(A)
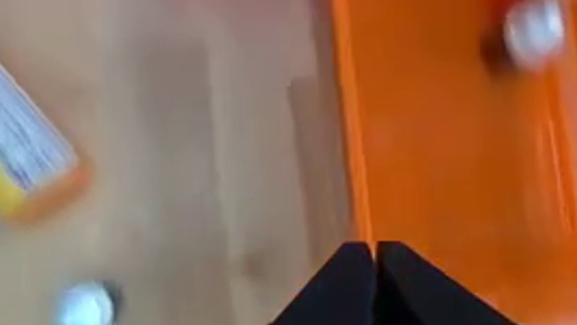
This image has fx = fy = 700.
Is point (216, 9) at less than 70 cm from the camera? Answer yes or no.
yes
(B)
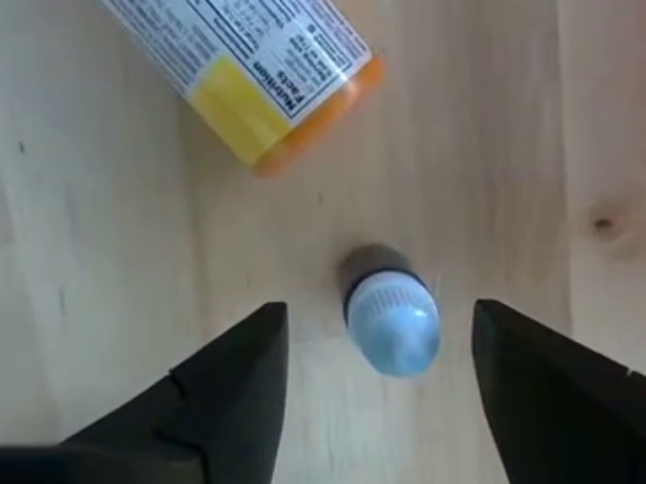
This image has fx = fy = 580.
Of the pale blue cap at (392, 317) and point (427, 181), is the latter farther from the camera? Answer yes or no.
yes
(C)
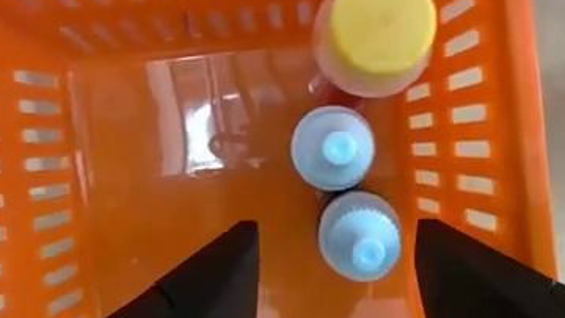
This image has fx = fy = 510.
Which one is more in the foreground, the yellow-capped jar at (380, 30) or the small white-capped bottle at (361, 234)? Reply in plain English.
Between the yellow-capped jar at (380, 30) and the small white-capped bottle at (361, 234), the one more in the foreground is the yellow-capped jar.
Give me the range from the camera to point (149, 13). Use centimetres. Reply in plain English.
The camera is separated from point (149, 13) by 11.6 cm.
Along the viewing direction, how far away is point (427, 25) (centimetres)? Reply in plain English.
From where the picture was taken, point (427, 25) is about 7.3 cm away.
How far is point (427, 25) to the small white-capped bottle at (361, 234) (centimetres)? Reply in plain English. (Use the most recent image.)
The direct distance between point (427, 25) and the small white-capped bottle at (361, 234) works out to 4.1 cm.
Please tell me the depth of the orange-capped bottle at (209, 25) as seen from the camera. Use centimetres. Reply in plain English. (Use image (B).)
From where the picture was taken, the orange-capped bottle at (209, 25) is about 9.8 cm away.
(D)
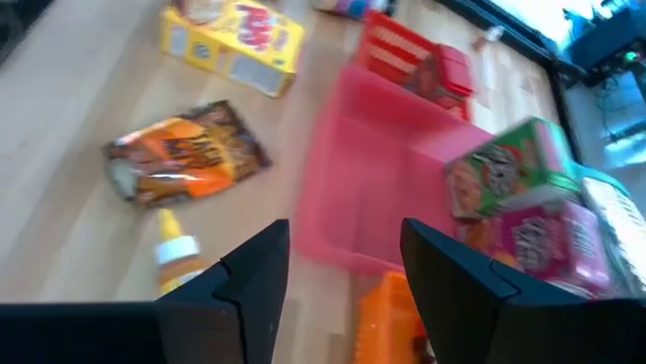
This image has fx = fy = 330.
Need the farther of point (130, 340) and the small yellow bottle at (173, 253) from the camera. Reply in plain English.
In this photo, of point (130, 340) and the small yellow bottle at (173, 253), the more distant one is the small yellow bottle at (173, 253).
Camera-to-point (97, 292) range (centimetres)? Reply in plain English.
The camera depth at point (97, 292) is 22.0 cm.
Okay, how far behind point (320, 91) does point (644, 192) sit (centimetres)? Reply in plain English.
The depth of point (644, 192) exceeds that of point (320, 91) by 217.6 cm.
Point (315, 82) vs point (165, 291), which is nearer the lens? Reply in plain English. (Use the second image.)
Weighing point (315, 82) against point (165, 291) for camera distance, the nearer is point (315, 82).
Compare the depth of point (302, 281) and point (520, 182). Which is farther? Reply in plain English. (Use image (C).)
Comparing point (520, 182) and point (302, 281), the more distant object is point (302, 281).
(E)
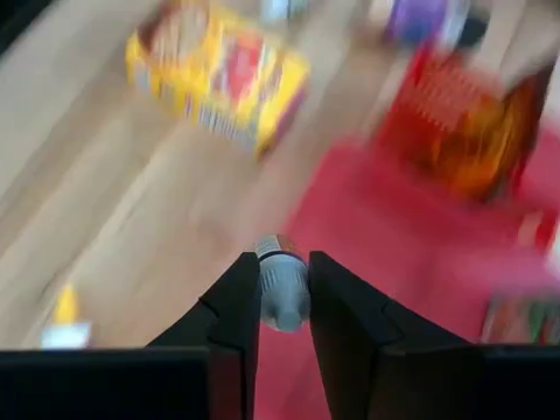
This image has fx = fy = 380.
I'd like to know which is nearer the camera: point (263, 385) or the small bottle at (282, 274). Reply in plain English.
In the depth comparison of point (263, 385) and the small bottle at (282, 274), the closer one is the small bottle at (282, 274).
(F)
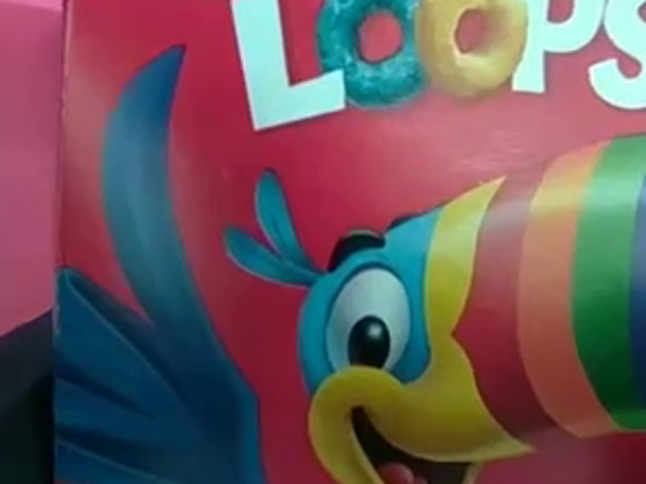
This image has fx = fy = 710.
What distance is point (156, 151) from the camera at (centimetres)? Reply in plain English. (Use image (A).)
Point (156, 151) has a depth from the camera of 27.5 cm.
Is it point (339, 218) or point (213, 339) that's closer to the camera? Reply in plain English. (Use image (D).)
Between point (339, 218) and point (213, 339), the one closer to the camera is point (213, 339).
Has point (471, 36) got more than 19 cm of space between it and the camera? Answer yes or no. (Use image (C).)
no
